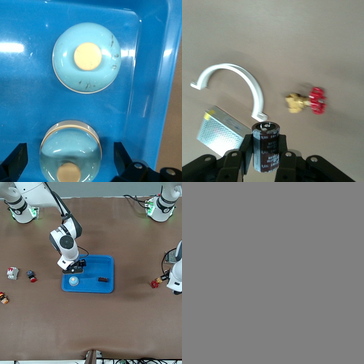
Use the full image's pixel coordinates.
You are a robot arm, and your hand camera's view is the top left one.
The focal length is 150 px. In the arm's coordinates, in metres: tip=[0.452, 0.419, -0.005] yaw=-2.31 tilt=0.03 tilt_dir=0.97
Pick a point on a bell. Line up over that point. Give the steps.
Bell: pixel (86, 62)
Where the gripper would land: (70, 144)
Error right in the picture ≈ 0.017 m
Error up in the picture ≈ 0.086 m
Picture right, in the arm's axes = (cos(yaw), sin(yaw)) = (cos(-2.31), sin(-2.31)) = (-0.674, -0.739)
Picture up, in the arm's axes = (-sin(yaw), cos(yaw)) = (0.739, -0.674)
Move = error right * picture right + error up * picture up = 0.017 * (-0.674, -0.739) + 0.086 * (0.739, -0.674) = (0.052, -0.071) m
New position = tip + move = (0.452, 0.419) + (0.052, -0.071) = (0.504, 0.348) m
Distance to move = sqrt(0.052^2 + (-0.071)^2) = 0.088 m
Lined up before the move (within 0.02 m)? 0.088 >= 0.02, so no
